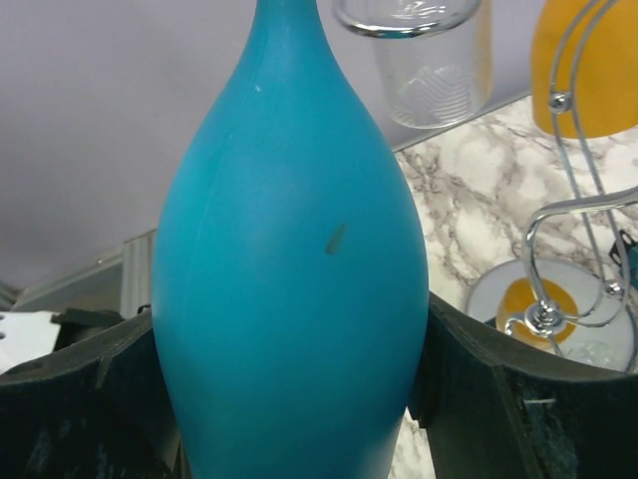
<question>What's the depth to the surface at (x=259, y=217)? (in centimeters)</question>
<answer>It's about 6.8 cm away.</answer>
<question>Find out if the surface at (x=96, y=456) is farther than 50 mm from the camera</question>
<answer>yes</answer>
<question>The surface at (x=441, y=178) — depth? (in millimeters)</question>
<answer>Around 532 mm.</answer>
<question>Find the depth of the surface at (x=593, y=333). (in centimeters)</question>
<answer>The depth is 34.3 cm.</answer>
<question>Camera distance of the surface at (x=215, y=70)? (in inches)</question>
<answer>19.2 in from the camera.</answer>
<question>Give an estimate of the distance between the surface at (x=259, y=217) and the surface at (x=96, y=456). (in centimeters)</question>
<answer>Straight line: 5.9 cm.</answer>
